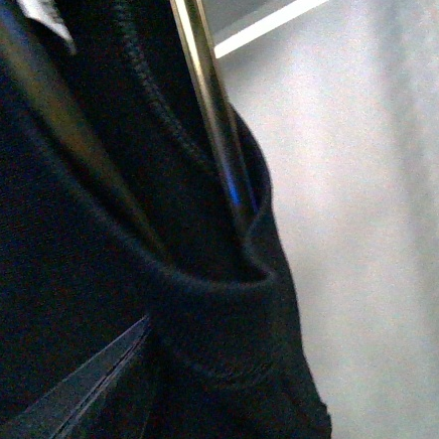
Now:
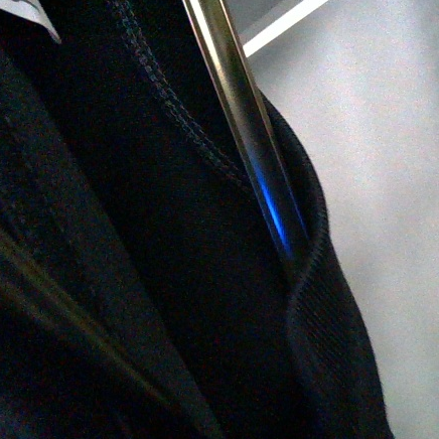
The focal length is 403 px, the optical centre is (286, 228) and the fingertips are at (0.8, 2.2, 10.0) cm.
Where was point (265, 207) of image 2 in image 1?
[225, 184]
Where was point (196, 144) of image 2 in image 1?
[174, 136]
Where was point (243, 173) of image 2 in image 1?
[211, 161]
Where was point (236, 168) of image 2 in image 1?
[205, 157]
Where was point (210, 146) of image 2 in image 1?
[186, 138]
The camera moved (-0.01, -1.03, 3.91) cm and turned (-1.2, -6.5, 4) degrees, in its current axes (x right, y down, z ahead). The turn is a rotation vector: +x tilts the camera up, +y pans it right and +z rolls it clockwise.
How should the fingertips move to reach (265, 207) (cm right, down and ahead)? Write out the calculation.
Match in image 1: (225, 184)
Lens distortion: small
Without the rotation = (225, 184) rotated by (1.2, 6.5, -4) degrees = (268, 179)
Disparity in y = 179 - 207 = -28 px
Pixels from centre = 179 - 228 = -49 px
Depth = (focal length * move down - pixels from centre * move ahead) / disparity = (403 * (-1.03) - (-49) * 3.91) / (-28) = (-415.09 - (-191.59)) / (-28) = -223.5 / (-28) = 8.0 cm
Right of the camera = (x - centre x) * depth / focal length = (265 - 286) * 8.0 / 403 = -0.4 cm
Down from the camera = (y - centre y) * depth / focal length = (207 - 228) * 8.0 / 403 = -0.4 cm
Offset = (right, down, depth) - fingertips = (-0.4, -0.4, 8.0) - (0.8, 2.2, 10.0) = (-1.2, -2.6, -2.0) cm
If I closed now, would that point be between the fingertips? no
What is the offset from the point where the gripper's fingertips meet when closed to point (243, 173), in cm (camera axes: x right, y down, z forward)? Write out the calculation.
Match in image 1: (211, 161)
Lens distortion: small, but the shift is too small to rely on once the turn is undone
Depth by eye ~ 9.5 cm
Right of the camera = (x - centre x) * depth / focal length = (243 - 286) * 9.5 / 403 = -1.0 cm
Down from the camera = (y - centre y) * depth / focal length = (173 - 228) * 9.5 / 403 = -1.3 cm
Offset = (right, down, depth) - fingertips = (-1.0, -1.3, 9.5) - (0.8, 2.2, 10.0) = (-1.8, -3.5, -0.5) cm
If I closed now, would that point be between the fingertips? no
